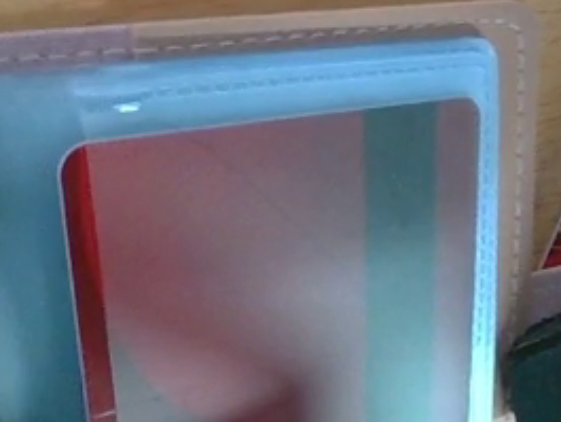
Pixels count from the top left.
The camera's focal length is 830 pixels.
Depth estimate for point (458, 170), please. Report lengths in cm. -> 11.5 cm
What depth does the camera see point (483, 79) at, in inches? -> 4.5 in
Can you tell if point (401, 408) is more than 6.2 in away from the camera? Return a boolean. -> false
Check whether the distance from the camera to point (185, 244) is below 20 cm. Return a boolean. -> true
